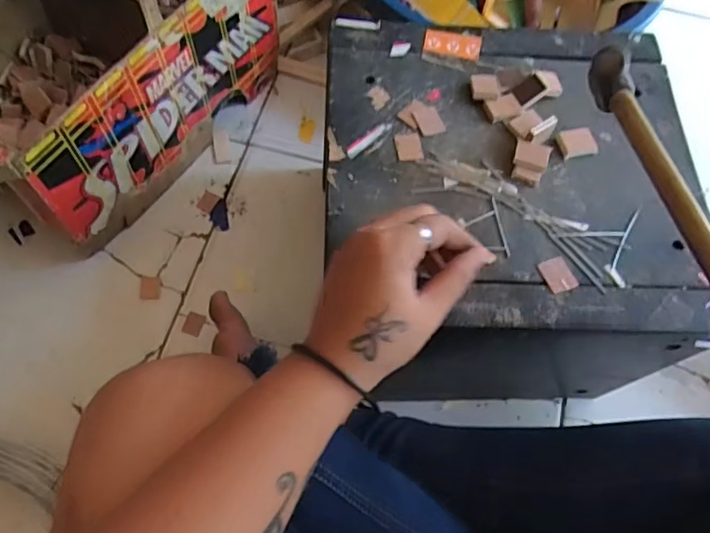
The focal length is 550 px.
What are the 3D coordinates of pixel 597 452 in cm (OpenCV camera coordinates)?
(17.5, 13.4, 39.2)

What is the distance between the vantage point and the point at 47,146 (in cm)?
44.6

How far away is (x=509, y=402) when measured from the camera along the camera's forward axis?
0.545 meters

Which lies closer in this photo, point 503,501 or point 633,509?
point 633,509

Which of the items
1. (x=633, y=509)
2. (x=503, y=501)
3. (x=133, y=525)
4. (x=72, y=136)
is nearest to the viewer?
(x=133, y=525)

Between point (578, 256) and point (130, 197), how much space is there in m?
0.436

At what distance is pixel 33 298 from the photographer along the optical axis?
0.556 m

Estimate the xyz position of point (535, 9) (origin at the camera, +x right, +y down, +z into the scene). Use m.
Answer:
(0.215, -0.307, 0.682)

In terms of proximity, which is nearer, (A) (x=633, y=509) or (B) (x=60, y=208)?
(A) (x=633, y=509)

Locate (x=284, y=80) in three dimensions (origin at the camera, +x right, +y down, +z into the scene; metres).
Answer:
(-0.090, -0.237, 0.715)

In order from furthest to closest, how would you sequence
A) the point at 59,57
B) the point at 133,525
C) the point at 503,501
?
1. the point at 59,57
2. the point at 503,501
3. the point at 133,525

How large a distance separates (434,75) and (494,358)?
0.229 metres

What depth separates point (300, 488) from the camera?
274mm

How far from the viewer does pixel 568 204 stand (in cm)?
40.4

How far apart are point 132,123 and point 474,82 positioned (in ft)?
1.036

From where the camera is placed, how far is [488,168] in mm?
410

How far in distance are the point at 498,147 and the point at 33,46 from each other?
47.3cm

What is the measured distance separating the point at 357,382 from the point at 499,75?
11.29 inches

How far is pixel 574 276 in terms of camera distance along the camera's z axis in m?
0.375

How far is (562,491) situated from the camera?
0.396 metres

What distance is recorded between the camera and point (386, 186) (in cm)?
39.9

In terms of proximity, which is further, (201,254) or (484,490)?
(201,254)

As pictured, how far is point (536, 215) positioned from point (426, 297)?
0.139 m
